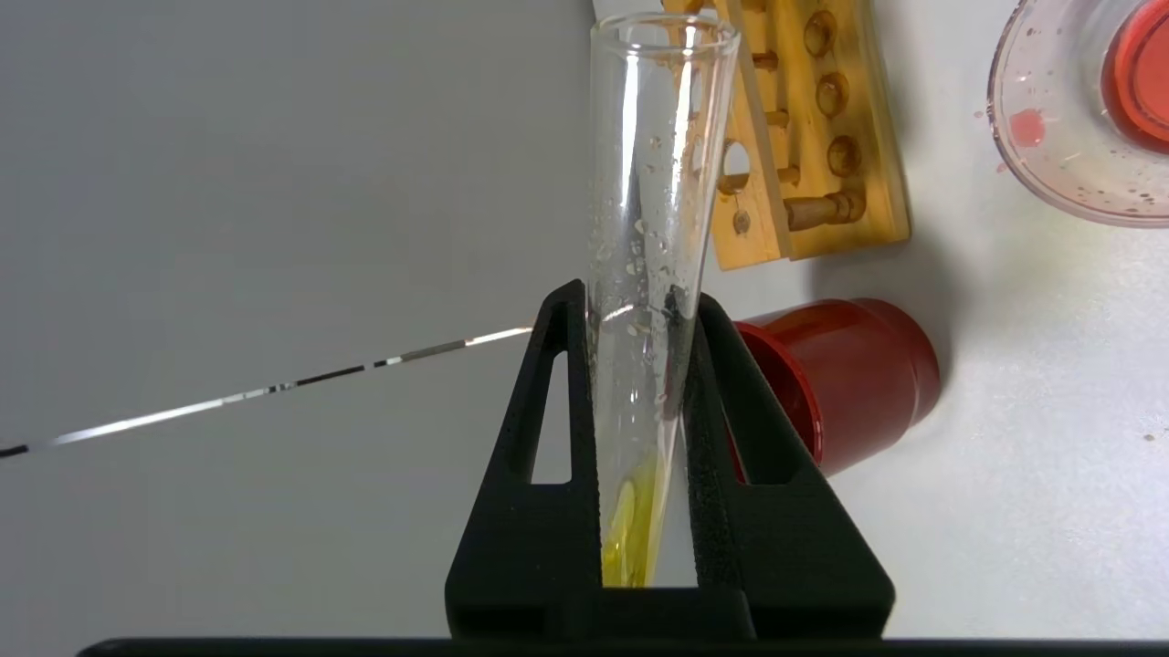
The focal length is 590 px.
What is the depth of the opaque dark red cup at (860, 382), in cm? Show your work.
Actual span ≈ 7.1 cm
Endpoints: (814, 302), (894, 442)
Span in pixels = √((894 - 814)² + (442 - 302)²) = 161 px
Depth = focal length × actual span / span in pixels = 590 × 7.1 / 161 = 26.0 cm
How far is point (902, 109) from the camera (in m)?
0.264
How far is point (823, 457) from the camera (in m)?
0.232
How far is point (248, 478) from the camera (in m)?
0.350
